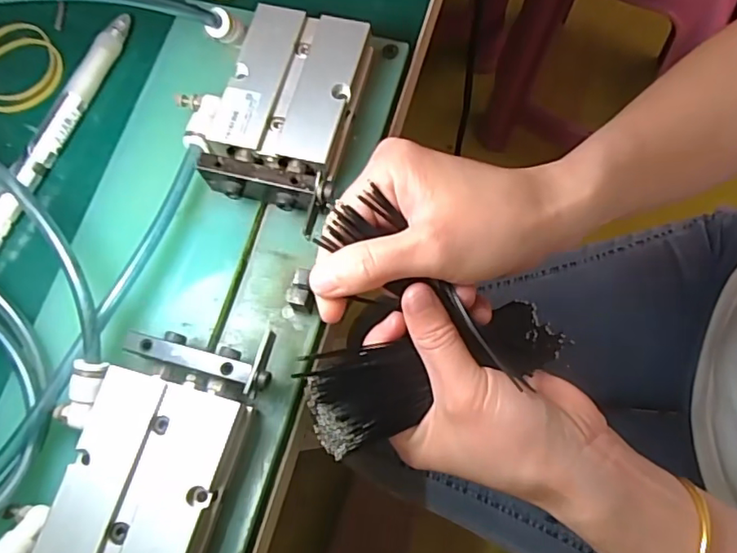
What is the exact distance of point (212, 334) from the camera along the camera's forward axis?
24.3 centimetres

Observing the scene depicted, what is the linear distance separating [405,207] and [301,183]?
0.046 meters

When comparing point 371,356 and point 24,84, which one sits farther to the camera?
point 24,84

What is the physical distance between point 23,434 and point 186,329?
0.071 m

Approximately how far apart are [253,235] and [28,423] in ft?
0.380

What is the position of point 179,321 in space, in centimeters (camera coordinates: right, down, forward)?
(-8.1, 2.0, 24.7)

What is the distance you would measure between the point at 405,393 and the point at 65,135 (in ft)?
0.683

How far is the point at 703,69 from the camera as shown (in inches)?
10.66

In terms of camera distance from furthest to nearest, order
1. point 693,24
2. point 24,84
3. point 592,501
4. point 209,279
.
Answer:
point 693,24
point 24,84
point 209,279
point 592,501

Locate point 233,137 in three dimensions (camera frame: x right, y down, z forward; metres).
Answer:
(-0.057, -0.059, 0.250)

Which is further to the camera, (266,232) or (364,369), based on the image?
(266,232)

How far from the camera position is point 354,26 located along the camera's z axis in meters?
0.266

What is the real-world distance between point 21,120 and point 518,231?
0.840 ft

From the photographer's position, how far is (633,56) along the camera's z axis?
119.2 cm

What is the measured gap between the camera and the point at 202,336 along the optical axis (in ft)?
0.798

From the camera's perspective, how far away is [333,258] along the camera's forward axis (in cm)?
22.7

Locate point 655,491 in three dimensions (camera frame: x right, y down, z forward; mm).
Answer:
(121, 91, 219)

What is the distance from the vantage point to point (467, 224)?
215 mm

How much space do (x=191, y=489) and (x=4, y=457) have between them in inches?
2.96

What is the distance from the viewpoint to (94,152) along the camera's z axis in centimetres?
29.3

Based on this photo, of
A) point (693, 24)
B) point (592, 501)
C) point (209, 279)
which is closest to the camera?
point (592, 501)

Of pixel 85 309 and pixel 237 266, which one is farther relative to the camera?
pixel 237 266

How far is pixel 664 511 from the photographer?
0.710ft
